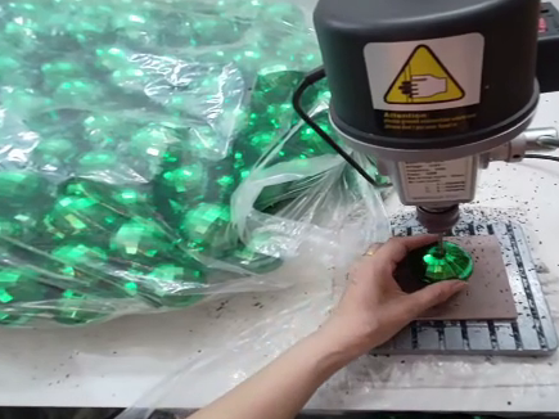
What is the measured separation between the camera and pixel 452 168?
19.6 cm

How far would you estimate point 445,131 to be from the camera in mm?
144

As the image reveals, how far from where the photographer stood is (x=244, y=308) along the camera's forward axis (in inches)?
18.02

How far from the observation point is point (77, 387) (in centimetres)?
45.9

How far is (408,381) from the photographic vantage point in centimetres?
33.8

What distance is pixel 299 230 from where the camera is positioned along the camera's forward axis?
0.391m

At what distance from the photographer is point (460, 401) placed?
0.314 m

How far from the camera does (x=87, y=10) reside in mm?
545

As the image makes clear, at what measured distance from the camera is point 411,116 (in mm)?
143
